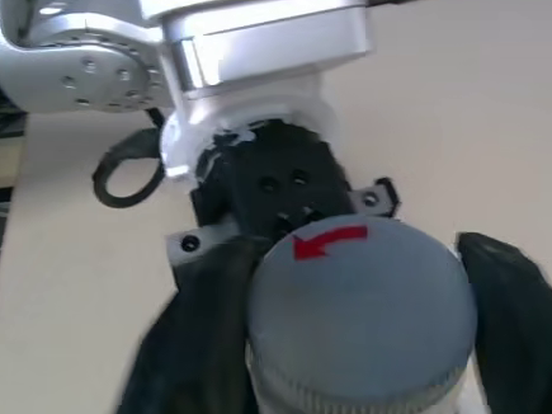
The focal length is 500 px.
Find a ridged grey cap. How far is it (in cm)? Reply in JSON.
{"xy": [363, 316], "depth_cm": 9.8}
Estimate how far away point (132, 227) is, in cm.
34.4
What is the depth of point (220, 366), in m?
0.080
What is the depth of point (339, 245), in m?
0.111
